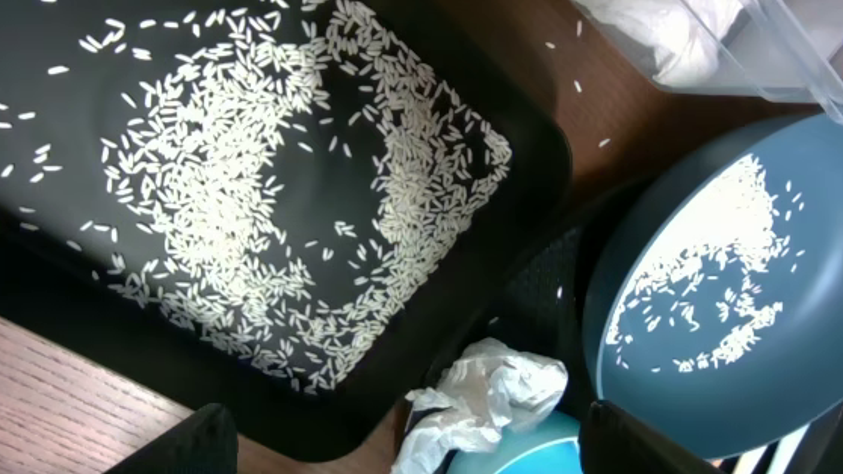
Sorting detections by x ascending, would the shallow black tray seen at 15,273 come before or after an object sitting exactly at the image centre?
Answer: before
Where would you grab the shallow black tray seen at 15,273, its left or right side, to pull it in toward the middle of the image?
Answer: right
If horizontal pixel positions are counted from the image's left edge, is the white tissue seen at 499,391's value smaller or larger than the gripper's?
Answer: larger
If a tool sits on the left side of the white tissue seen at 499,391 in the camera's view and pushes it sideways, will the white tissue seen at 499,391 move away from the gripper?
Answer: yes
